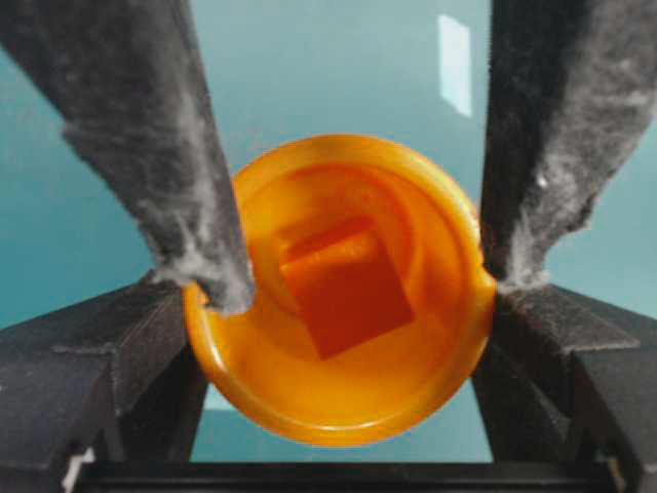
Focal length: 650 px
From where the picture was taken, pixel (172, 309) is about 13.1 centimetres away.
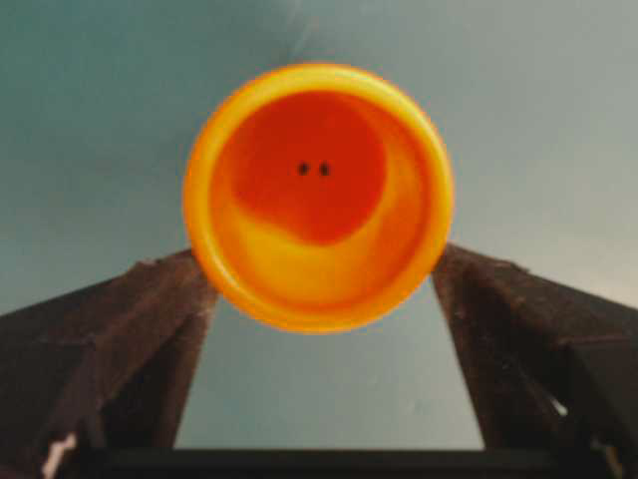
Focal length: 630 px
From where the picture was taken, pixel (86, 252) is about 21.5 centimetres away.
